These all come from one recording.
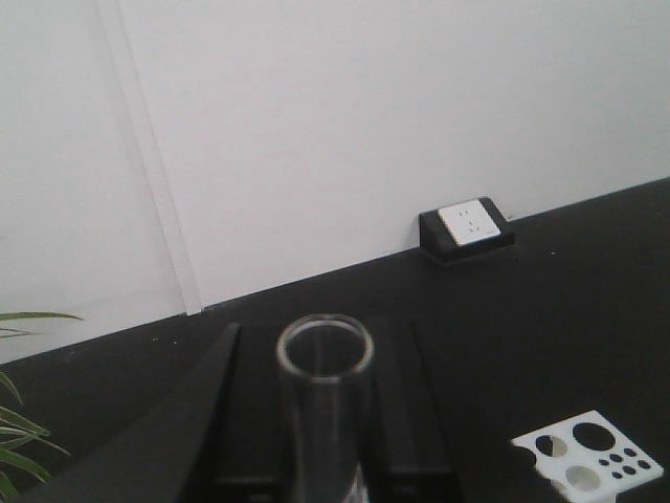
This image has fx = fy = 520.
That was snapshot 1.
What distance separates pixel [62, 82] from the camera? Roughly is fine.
704 mm
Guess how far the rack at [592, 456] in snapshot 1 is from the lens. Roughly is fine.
407 mm
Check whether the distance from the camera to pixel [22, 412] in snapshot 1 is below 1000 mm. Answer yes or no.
Yes
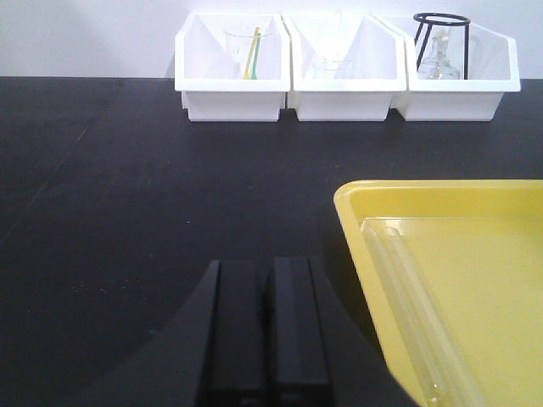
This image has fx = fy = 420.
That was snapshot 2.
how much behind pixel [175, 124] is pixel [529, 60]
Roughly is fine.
203 mm
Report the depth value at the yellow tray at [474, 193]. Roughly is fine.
401 mm
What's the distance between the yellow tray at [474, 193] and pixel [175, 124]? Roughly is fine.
390 mm
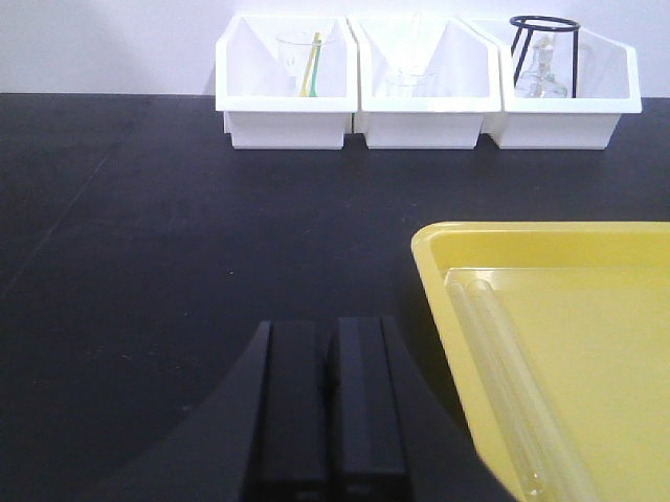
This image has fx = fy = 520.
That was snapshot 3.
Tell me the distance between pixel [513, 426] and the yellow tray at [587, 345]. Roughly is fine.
94 mm
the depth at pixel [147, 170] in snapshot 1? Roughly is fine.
773 mm
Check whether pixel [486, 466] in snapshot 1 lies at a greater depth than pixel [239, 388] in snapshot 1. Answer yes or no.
No
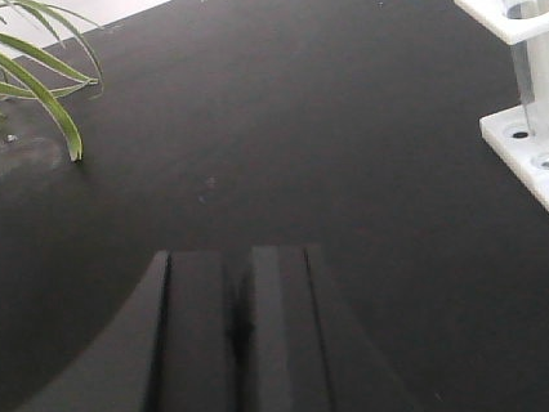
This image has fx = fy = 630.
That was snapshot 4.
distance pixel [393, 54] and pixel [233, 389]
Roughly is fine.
463 mm
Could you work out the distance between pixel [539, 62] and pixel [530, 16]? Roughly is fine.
29 mm
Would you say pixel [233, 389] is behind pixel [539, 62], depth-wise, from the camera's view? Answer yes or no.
No
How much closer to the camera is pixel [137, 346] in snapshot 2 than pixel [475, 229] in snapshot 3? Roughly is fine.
121 mm
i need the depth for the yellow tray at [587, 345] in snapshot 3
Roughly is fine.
341 mm
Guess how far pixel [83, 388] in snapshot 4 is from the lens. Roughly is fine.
80 mm
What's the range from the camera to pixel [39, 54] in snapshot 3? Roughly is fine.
735 mm
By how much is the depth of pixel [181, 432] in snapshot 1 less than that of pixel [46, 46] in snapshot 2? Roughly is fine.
659 mm
